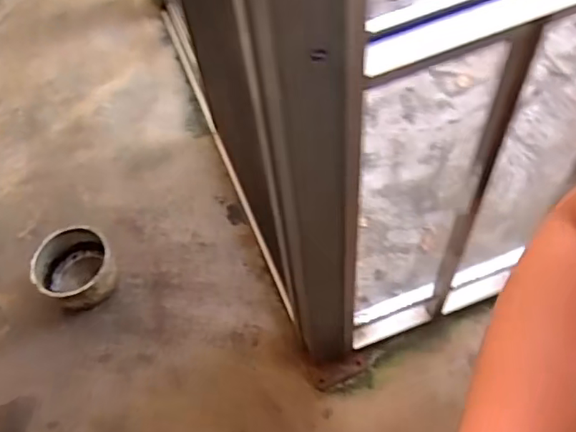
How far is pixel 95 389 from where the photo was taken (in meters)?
1.391

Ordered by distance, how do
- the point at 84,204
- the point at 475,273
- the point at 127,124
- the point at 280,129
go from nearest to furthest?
1. the point at 280,129
2. the point at 475,273
3. the point at 84,204
4. the point at 127,124

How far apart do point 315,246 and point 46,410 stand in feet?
2.853

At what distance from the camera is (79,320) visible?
150.7 cm

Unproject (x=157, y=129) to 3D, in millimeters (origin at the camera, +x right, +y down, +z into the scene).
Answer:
(-439, -289, 1851)

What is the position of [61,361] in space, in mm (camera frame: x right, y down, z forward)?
(-596, 383, 1437)

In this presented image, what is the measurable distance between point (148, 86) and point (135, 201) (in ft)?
1.484

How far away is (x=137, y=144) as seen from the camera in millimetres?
1824

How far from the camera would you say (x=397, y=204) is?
5.751 feet

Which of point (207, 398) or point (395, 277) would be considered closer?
point (207, 398)

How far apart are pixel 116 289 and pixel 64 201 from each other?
339 mm

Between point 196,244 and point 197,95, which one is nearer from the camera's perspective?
point 196,244

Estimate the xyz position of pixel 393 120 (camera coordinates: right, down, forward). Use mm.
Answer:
(354, -321, 1896)

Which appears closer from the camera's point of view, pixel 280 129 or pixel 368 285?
pixel 280 129

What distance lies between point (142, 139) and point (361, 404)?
1.083 metres

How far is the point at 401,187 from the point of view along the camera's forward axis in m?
1.788

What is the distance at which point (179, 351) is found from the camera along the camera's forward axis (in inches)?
56.86

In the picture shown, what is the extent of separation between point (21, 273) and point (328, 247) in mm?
1113

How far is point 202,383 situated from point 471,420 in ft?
3.760

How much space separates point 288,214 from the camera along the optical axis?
965 mm

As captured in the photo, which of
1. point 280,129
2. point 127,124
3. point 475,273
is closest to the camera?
point 280,129

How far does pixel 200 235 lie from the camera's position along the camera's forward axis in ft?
5.332

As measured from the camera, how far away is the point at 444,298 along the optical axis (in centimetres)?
146.9
